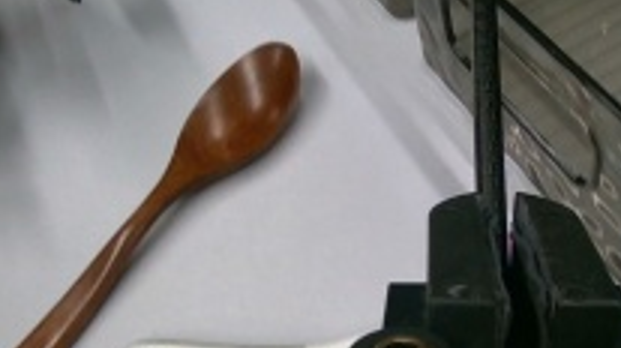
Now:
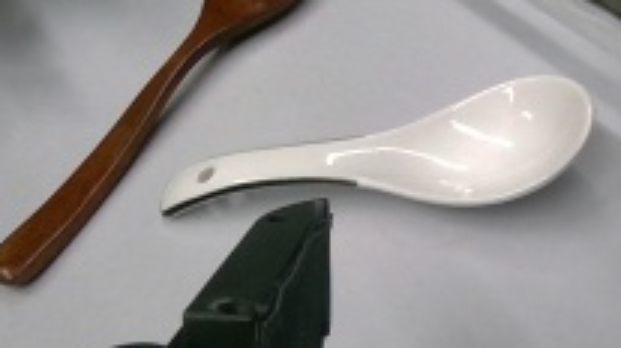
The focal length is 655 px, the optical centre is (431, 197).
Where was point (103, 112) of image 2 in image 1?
[72, 248]
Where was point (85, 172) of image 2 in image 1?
[46, 331]
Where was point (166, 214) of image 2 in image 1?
out of view
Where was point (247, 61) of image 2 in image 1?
[213, 211]
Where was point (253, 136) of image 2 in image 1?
[208, 307]
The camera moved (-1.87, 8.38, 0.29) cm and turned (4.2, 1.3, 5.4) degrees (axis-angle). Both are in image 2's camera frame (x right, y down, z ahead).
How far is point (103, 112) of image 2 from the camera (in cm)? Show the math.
In image 1: (72, 248)
Lens distortion: small
Corrected for the turn = (72, 248) rotated by (-4.2, -1.3, -5.4) degrees = (57, 333)
Parallax in y = 333 - 112 = 221 px
Pixels from centre = 333 - 197 = 136 px
Depth = (focal length × move down - pixels from centre × move ahead) / parallax = (655 × 8.38 - 136 × 0.29) / 221 = (5488.9 - 39.44) / 221 = 5449.46 / 221 = 24.7 cm
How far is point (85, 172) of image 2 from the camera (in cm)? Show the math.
In image 1: (46, 331)
Lens distortion: small
Corrected for the turn = (46, 331) rotated by (-4.2, -1.3, -5.4) degrees = (35, 422)
Parallax in y = 422 - 172 = 250 px
Pixels from centre = 422 - 197 = 225 px
Depth = (focal length × move down - pixels from centre × move ahead) / parallax = (655 × 8.38 - 225 × 0.29) / 250 = (5488.9 - 65.25) / 250 = 5423.65 / 250 = 21.7 cm
